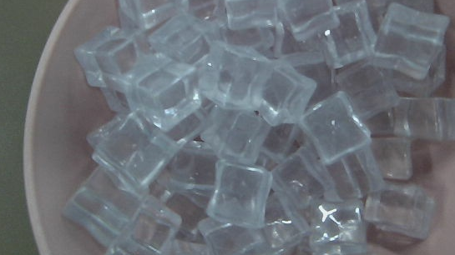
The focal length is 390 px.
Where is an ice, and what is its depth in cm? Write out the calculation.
Position in the image: (237, 202)
Opposite edges: (234, 223), (244, 166)
Size in pixels = √((244 - 234)² + (223 - 166)²) = 58 px
Physical size ≈ 2.6 cm
Depth = focal length · physical size / size in pixels = 390 · 2.6 / 58 = 17.5 cm
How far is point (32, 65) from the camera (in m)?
0.264
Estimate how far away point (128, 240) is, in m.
0.172
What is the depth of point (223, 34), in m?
0.176
